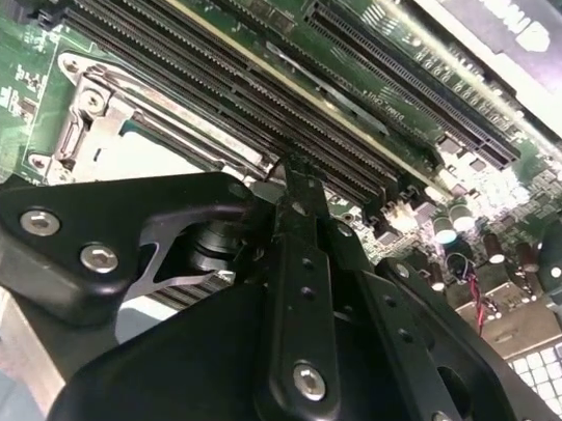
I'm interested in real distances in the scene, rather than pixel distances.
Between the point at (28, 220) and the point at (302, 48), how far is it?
10.0 cm
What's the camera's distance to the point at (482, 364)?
9.2 cm
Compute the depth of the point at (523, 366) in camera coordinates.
17.4 cm
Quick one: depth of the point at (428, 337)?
10.1 cm
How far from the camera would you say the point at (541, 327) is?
17.4 cm
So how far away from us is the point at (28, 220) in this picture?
6.8 cm
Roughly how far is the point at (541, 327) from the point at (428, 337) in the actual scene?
10.4 cm
